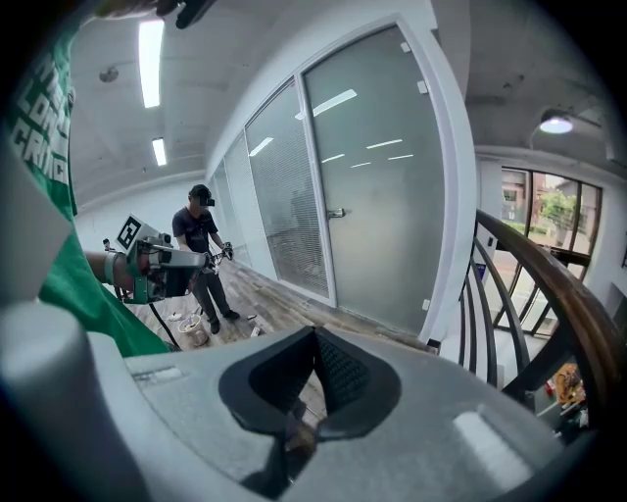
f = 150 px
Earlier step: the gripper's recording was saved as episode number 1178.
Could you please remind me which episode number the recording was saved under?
Episode 1178.

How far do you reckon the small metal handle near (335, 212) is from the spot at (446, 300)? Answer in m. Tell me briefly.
approx 1.023 m

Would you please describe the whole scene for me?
This is a wide, fisheye view of an indoor space with white walls, ceiling lights and frosted glass panels, seen from just behind a dark gripper. On the left, a person in dark clothes and a headset stands on a wood-look floor, near another gripper device with a black-and-white marker and some green fabric with white lettering. On the right, a railing overlooks a lower area with large windows and greenery outside.

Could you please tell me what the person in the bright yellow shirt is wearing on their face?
The person's shirt is actually dark rather than bright yellow, and they appear to be wearing a dark headset over their eyes.

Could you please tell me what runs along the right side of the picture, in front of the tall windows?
A railing with a handrail.

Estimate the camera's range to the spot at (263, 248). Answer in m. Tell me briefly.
Somewhere near 2.288 m.

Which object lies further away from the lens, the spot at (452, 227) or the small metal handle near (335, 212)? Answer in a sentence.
The farther one is the small metal handle near (335, 212).

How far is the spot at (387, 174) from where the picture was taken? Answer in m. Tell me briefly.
Somewhere near 0.816 m.

